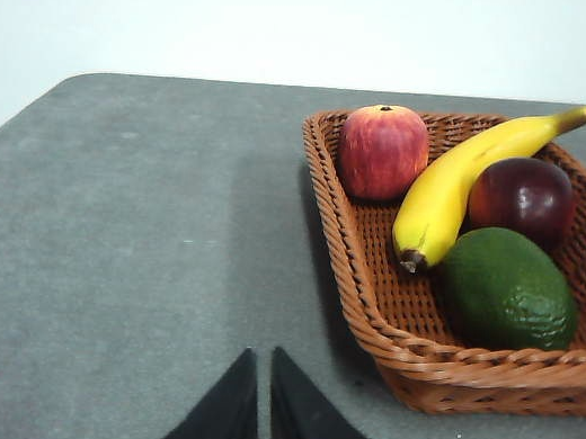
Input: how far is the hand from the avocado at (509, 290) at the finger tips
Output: 7in.
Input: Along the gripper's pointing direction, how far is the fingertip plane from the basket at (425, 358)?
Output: 3in.
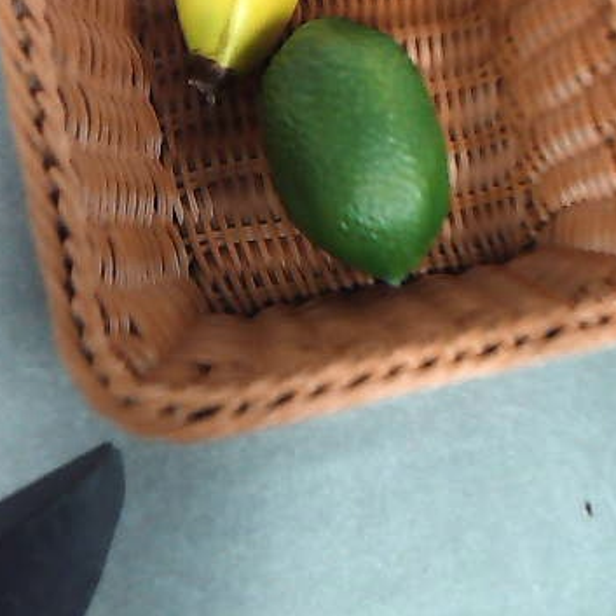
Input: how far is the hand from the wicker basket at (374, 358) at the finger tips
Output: 4in.
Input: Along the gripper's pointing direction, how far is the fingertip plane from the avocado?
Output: 5in.
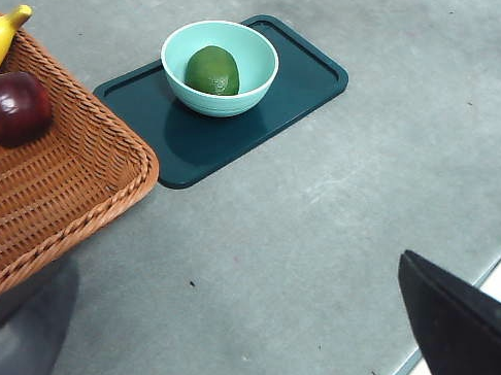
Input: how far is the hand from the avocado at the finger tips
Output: 15in.
